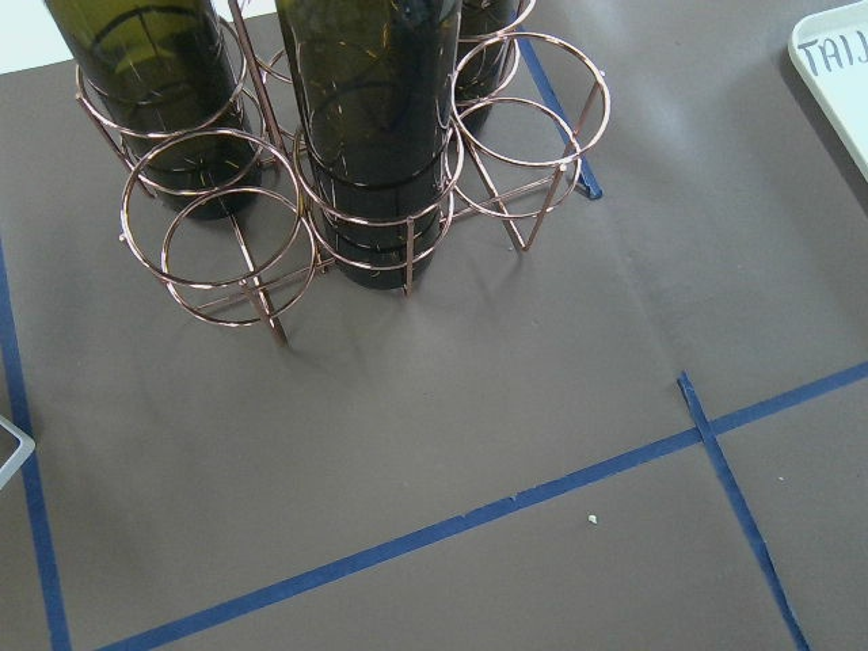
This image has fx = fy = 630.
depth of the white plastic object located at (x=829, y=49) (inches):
20.1
